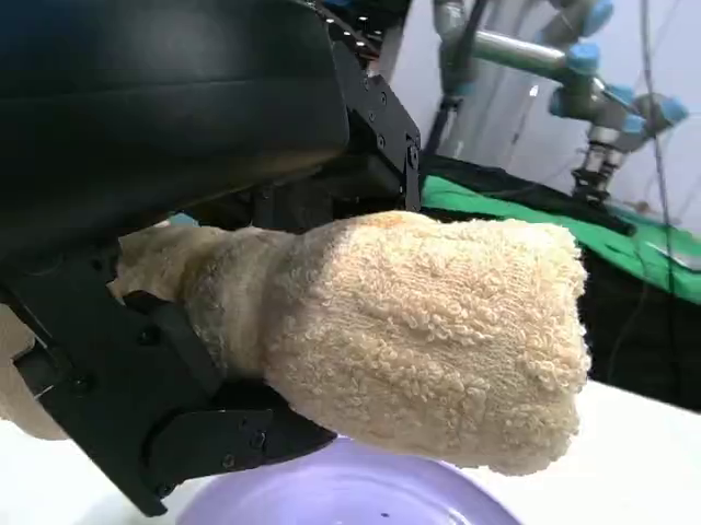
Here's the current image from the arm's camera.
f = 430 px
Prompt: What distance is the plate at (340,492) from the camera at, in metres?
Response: 0.254 m

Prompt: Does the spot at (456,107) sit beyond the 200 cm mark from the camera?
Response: No

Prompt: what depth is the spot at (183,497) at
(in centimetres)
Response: 23.5 cm

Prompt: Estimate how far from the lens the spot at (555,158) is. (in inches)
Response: 66.5 in

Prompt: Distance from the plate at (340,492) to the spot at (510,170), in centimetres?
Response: 174.1 cm

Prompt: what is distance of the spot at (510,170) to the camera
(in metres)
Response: 1.781 m

